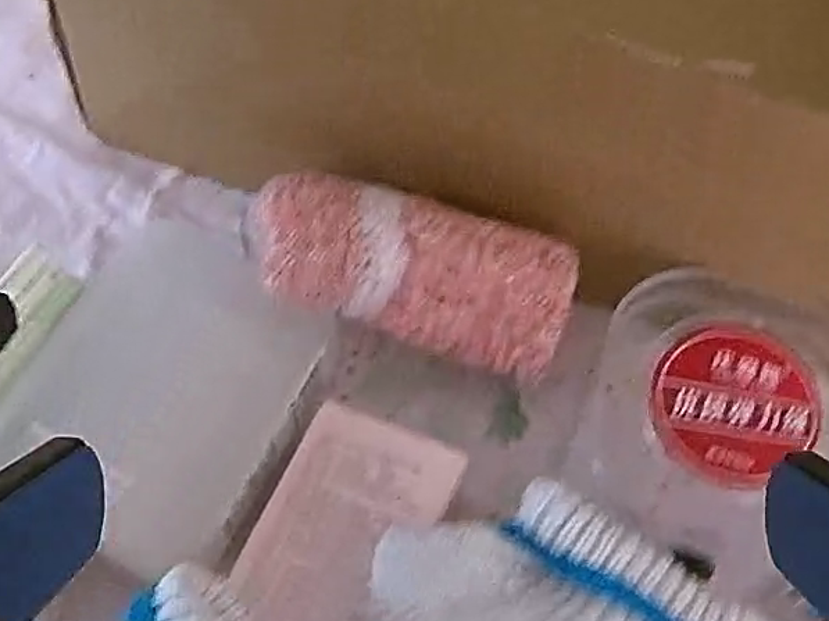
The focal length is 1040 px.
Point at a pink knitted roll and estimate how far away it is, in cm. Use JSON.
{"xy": [420, 271], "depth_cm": 24.4}
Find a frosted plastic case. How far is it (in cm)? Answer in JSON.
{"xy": [183, 348], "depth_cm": 25.0}
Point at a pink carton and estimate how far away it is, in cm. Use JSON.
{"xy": [350, 500], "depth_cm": 23.4}
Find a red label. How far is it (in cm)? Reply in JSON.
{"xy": [739, 389], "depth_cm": 24.5}
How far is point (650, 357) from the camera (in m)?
0.251
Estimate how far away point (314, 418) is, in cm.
24.8
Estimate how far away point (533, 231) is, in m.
0.277
